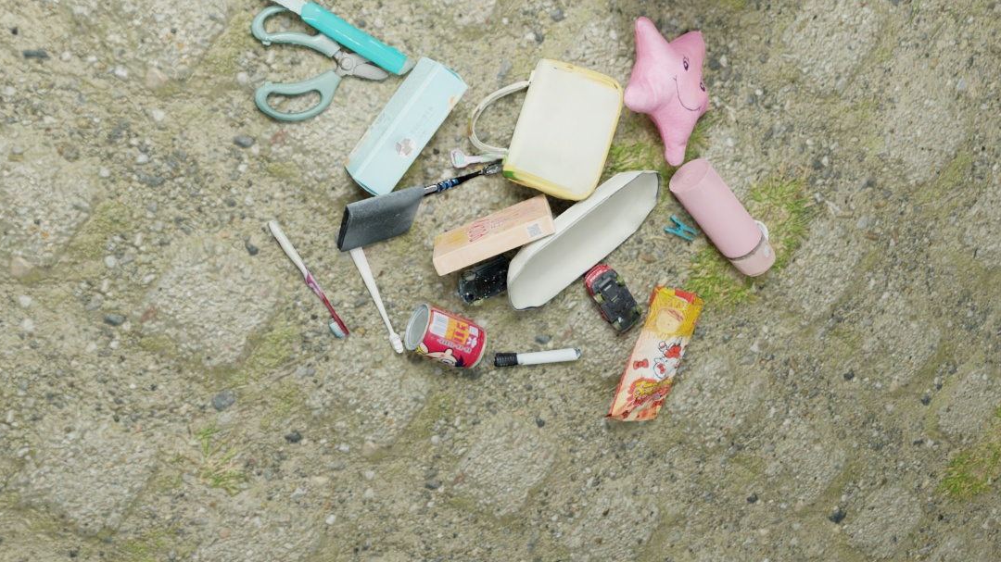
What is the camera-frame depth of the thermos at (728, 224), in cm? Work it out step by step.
Edge pixels: (679, 167), (770, 268)
Physical size across the view ~ 19.6 cm
Size in the image = sqrt((770 - 679)**2 + (268 - 167)**2) = 136 px
Focal length ~ 850 px
Distance from the camera = focal length * physical size / size in the image = 850 * 19.6 / 136 = 122.5 cm
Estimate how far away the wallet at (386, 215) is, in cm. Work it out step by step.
Edge pixels: (338, 248), (425, 188)
Physical size across the view ~ 12.9 cm
Size in the image = sqrt((425 - 338)**2 + (248 - 188)**2) = 106 px
Distance from the camera = focal length * physical size / size in the image = 850 * 12.9 / 106 = 103.4 cm
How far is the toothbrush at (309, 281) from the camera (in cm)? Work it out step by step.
Edge pixels: (268, 221), (344, 337)
Physical size across the view ~ 17.6 cm
Size in the image = sqrt((344 - 268)**2 + (337 - 221)**2) = 139 px
Distance from the camera = focal length * physical size / size in the image = 850 * 17.6 / 139 = 107.6 cm
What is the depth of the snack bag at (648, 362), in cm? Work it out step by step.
Edge pixels: (681, 290), (632, 421)
Physical size across the view ~ 20.6 cm
Size in the image = sqrt((681 - 632)**2 + (421 - 290)**2) = 140 px
Distance from the camera = focal length * physical size / size in the image = 850 * 20.6 / 140 = 125.1 cm
